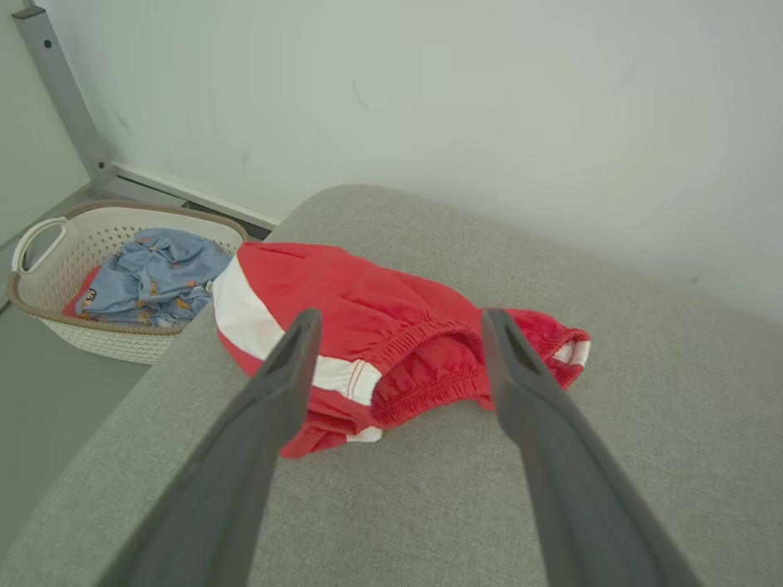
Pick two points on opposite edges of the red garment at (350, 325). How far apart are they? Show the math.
True size ≈ 13.7 cm
Endpoints: (333, 247), (375, 440)
Apparent size = √((375 − 333)² + (440 − 247)²) = 198 px
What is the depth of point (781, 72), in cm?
37.0
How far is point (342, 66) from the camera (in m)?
0.516
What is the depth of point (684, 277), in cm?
55.5
